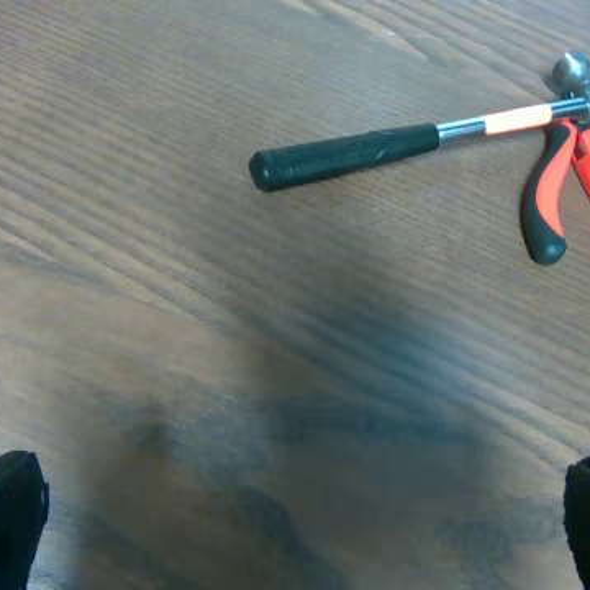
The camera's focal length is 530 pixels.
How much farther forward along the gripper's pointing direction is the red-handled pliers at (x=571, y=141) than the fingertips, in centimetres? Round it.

18

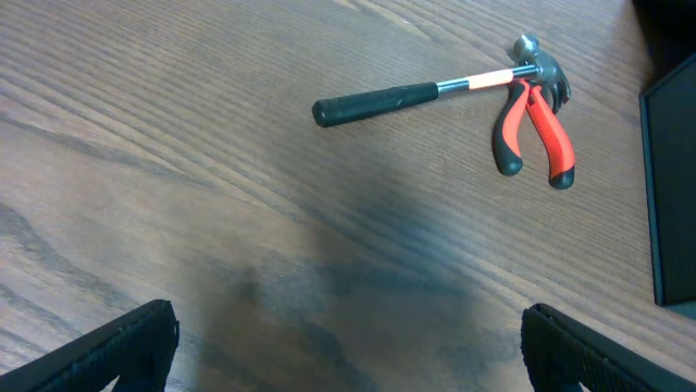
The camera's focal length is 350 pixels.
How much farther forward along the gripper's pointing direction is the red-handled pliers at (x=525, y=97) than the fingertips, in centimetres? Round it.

18

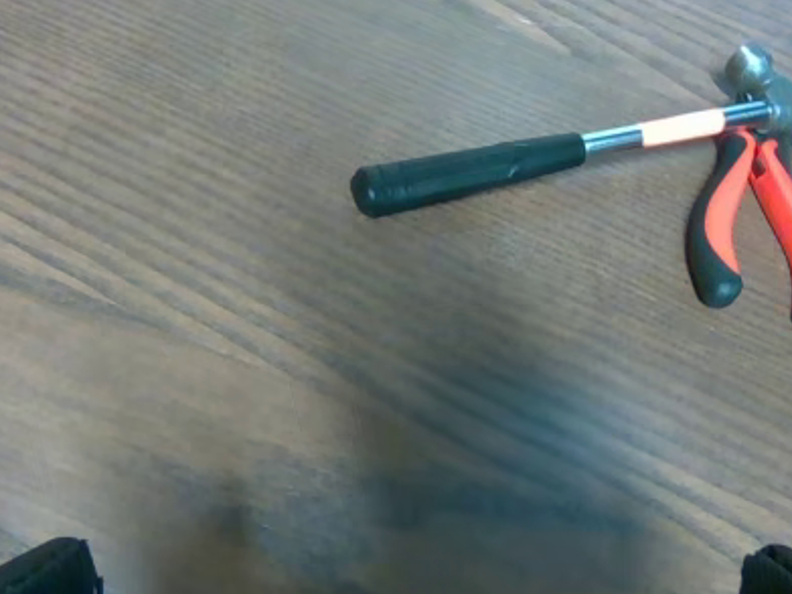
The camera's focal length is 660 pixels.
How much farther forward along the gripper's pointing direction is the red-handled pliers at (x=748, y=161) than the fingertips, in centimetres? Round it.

18

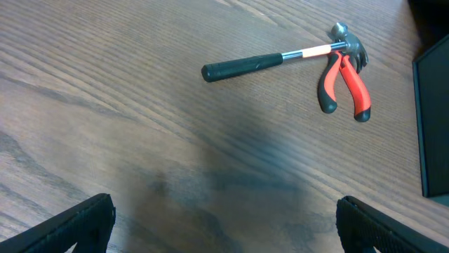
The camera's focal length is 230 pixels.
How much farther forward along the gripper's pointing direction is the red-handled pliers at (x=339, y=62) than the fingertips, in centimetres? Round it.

18

